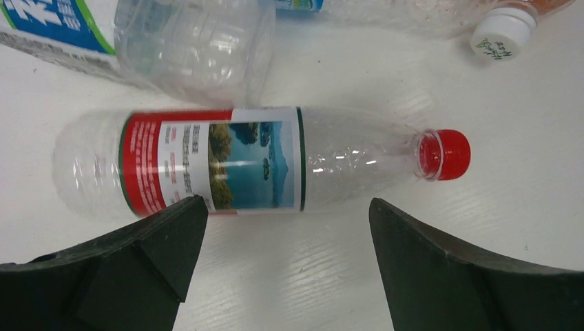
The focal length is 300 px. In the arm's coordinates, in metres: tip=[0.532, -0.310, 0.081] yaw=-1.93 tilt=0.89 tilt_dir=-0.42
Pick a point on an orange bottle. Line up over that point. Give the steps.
Orange bottle: pixel (503, 31)
Spot straight below the gripper: (286, 200)
Error right in the picture ≈ 0.132 m
Error up in the picture ≈ 0.100 m
Picture right, in the arm's axes = (cos(yaw), sin(yaw)) = (cos(-1.93), sin(-1.93)) = (-0.352, -0.936)
Picture up, in the arm's axes = (-sin(yaw), cos(yaw)) = (0.936, -0.352)
Move = error right · picture right + error up · picture up = 0.132 · (-0.352, -0.936) + 0.100 · (0.936, -0.352) = (0.047, -0.159) m
Target = tip + move = (0.532, -0.310) + (0.047, -0.159) = (0.579, -0.469) m
Length of the move = √(0.047² + (-0.159)²) = 0.166 m
Lined up before moving (within 0.02 m)? 0.166 ≥ 0.02, so no
